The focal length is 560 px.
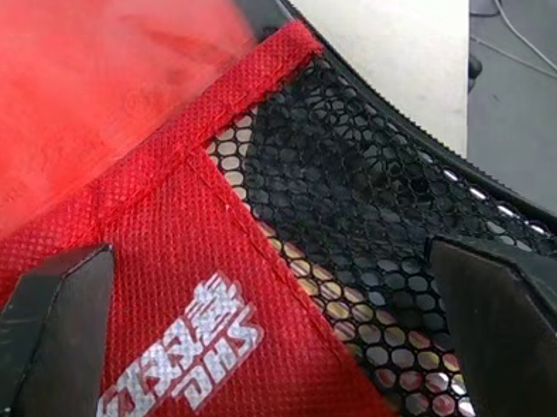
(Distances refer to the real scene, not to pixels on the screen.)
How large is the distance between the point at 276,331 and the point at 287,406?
0.013 meters

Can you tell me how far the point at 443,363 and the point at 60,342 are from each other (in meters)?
0.072

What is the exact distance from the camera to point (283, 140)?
125 mm

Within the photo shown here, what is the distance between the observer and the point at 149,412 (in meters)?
0.097

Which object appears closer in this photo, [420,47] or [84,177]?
[84,177]

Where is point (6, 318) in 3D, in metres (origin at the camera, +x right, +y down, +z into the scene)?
(-0.035, 0.014, 0.068)

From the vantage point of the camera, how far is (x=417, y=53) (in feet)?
0.639

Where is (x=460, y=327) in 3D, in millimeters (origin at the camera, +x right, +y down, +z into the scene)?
(30, 20, 97)

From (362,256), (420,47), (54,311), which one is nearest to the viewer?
(54,311)

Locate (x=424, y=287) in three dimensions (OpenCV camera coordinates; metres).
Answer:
(0.029, 0.016, 0.114)

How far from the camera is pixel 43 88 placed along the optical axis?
0.396 feet

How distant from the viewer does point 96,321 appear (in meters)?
0.089

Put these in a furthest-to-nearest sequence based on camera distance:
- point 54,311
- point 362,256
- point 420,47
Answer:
point 420,47
point 362,256
point 54,311

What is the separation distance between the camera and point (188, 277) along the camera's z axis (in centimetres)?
10.7

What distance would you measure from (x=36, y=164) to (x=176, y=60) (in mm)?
46

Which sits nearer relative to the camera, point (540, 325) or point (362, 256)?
point (540, 325)

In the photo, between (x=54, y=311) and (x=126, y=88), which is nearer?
(x=54, y=311)

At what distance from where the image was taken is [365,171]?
0.123 meters

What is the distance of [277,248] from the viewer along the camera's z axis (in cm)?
11.3

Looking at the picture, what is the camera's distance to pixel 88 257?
9.0cm

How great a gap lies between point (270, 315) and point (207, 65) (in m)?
0.068

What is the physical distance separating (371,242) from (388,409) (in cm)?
3.2

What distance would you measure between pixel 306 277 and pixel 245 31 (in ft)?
0.237
